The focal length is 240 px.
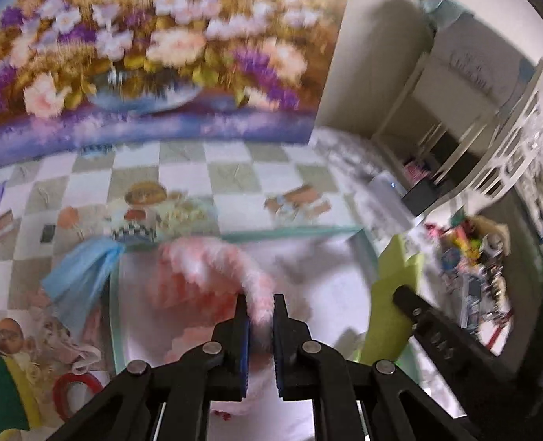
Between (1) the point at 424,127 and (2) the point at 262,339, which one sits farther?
(1) the point at 424,127

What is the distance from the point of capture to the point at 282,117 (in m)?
0.37

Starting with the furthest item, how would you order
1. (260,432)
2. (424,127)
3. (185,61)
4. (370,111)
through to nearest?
1. (424,127)
2. (370,111)
3. (185,61)
4. (260,432)

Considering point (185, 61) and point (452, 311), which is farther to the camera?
point (452, 311)

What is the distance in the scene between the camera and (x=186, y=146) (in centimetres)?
32.9

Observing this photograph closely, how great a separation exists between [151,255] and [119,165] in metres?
0.15

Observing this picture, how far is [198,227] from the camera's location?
10.14 inches

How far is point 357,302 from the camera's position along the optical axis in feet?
0.87

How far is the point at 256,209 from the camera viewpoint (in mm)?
298

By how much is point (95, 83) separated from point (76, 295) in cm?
27.8

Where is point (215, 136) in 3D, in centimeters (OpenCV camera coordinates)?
(-8.5, -13.2, 35.1)

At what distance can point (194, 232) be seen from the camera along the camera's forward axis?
0.25m

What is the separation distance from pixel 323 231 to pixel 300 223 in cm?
4.0

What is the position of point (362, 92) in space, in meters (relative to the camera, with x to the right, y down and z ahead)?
(0.208, -0.291, 0.465)

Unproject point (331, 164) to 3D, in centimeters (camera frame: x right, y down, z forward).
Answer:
(10.4, -9.8, 40.5)

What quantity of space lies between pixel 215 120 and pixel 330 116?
27.3 cm

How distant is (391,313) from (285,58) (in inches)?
14.00

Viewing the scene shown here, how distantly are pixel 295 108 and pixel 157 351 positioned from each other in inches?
15.10

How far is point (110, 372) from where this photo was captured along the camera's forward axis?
0.14 metres

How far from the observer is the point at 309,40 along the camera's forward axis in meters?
0.29

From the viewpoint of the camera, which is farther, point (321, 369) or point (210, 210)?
point (210, 210)

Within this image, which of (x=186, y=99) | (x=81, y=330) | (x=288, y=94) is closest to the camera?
(x=81, y=330)

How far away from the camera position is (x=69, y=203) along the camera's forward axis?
21.9 cm
